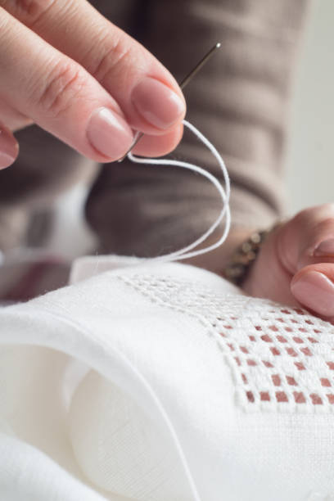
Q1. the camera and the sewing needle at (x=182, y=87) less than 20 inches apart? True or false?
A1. true

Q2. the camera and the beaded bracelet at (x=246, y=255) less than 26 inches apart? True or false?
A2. true

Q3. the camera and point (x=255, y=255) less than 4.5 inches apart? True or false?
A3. false

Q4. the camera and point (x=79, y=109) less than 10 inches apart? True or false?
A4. true

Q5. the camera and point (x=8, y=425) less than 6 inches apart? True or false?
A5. false

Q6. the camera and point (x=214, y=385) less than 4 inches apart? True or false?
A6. false

